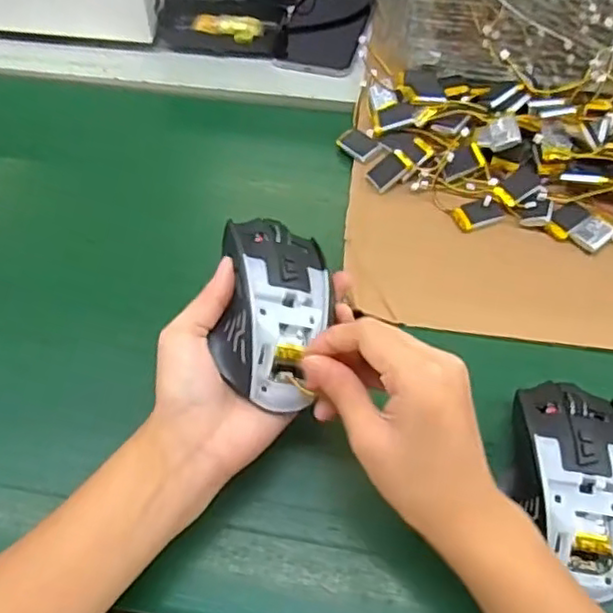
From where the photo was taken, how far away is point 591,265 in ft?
1.520

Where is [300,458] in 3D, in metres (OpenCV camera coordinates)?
(-0.004, 0.097, 0.410)

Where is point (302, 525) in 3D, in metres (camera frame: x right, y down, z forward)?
(-0.003, 0.123, 0.360)

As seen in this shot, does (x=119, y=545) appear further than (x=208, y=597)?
No

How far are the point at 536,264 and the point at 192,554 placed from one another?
0.987ft

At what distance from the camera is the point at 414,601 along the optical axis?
34.0 cm

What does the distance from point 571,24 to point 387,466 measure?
1.265ft

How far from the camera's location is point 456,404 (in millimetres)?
292

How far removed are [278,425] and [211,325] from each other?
65mm

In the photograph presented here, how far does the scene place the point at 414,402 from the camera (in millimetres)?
285

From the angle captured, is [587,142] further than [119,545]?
Yes

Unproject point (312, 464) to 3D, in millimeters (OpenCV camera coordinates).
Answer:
(3, 100, 407)

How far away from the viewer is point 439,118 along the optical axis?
50.8cm

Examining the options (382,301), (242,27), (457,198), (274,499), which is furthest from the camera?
(242,27)

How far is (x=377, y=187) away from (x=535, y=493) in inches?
9.79

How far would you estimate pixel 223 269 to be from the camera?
35.1 cm

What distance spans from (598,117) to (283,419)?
1.112 ft

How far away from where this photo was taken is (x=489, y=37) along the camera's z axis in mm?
511

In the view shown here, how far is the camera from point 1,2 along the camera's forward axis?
56.2 cm

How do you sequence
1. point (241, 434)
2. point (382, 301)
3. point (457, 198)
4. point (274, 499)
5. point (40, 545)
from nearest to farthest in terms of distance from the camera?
point (40, 545) → point (241, 434) → point (274, 499) → point (382, 301) → point (457, 198)

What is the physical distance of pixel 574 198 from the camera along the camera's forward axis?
481 millimetres

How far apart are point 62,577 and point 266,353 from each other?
0.142 m

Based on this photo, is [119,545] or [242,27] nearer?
[119,545]
